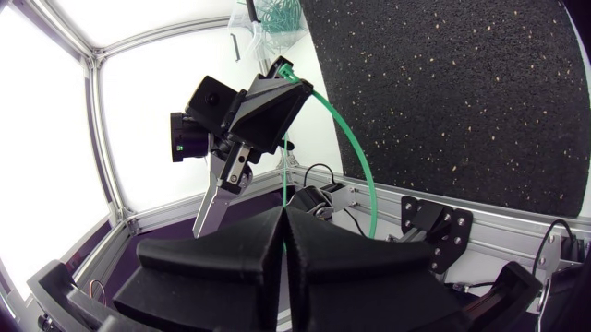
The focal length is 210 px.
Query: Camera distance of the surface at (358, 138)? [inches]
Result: about 19.0 inches
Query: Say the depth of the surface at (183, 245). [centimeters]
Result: about 4.3 centimeters
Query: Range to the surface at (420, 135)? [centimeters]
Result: about 31.9 centimeters
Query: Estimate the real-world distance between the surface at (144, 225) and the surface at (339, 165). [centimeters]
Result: about 77.5 centimeters
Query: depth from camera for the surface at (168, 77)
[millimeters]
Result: about 708 millimeters
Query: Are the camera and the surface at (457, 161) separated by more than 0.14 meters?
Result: yes
